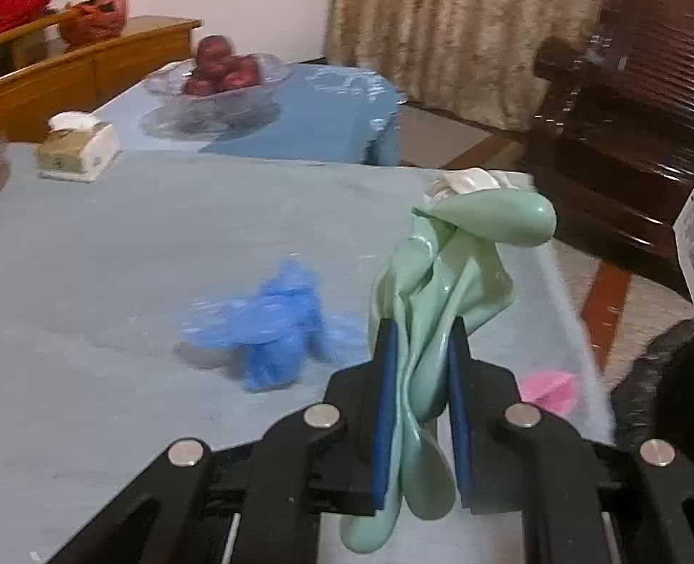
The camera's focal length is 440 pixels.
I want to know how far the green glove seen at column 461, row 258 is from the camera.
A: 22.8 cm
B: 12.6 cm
B
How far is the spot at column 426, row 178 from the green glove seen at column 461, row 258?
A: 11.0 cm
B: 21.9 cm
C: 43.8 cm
C
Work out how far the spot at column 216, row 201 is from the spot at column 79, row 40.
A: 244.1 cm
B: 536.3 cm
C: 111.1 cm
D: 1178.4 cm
C
